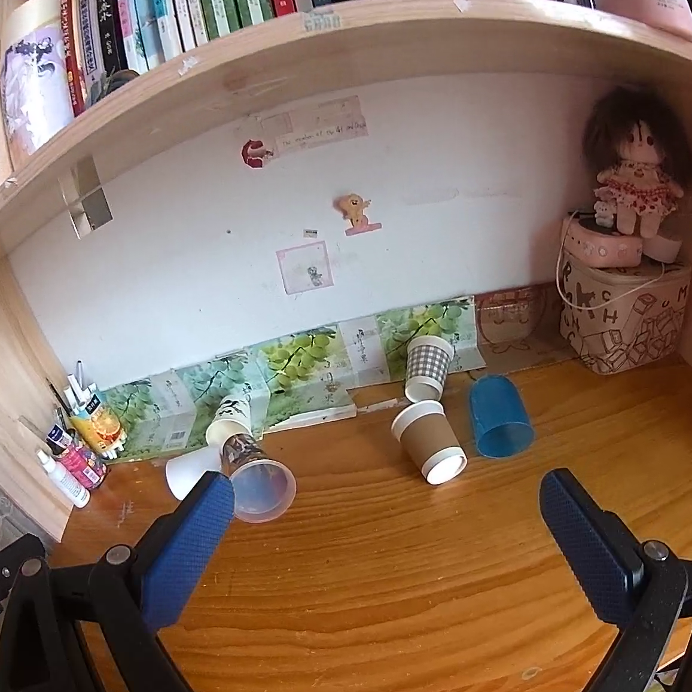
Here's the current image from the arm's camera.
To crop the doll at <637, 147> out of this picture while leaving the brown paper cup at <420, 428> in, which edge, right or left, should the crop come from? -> right
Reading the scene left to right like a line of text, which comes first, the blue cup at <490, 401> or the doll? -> the blue cup
